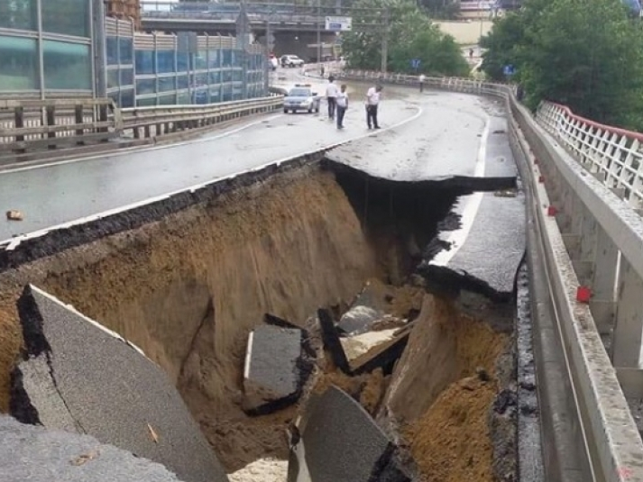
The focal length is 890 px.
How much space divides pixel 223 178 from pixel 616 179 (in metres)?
5.46

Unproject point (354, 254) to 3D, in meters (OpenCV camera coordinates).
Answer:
(0.60, 0.24, 15.98)

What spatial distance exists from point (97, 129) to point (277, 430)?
13285 mm

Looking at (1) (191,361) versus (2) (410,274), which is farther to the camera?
(2) (410,274)

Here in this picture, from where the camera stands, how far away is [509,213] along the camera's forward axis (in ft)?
43.1

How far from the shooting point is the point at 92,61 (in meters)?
22.1

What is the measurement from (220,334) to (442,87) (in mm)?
69482

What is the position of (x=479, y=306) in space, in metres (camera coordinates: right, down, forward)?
(1.53, 0.64, 8.69)

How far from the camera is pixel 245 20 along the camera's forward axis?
43191mm

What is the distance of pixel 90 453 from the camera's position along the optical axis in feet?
15.8

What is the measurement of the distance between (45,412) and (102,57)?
1809 cm

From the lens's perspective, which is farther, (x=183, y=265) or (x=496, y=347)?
(x=183, y=265)

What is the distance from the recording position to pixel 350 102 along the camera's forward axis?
52092 millimetres

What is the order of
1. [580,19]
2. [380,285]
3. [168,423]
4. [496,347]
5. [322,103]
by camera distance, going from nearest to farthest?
[168,423] < [496,347] < [380,285] < [580,19] < [322,103]

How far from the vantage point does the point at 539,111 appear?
3165cm

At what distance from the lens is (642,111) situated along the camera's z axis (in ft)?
120

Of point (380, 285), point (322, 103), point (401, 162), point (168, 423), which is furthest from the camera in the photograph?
point (322, 103)

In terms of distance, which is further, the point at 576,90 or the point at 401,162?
the point at 576,90

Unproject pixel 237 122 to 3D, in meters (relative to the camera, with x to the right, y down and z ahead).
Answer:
(-3.19, -4.49, 34.03)

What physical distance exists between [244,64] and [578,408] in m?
38.6

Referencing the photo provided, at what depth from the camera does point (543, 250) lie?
814 cm

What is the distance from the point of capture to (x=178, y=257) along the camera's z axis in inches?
401

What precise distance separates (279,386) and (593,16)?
2789 cm
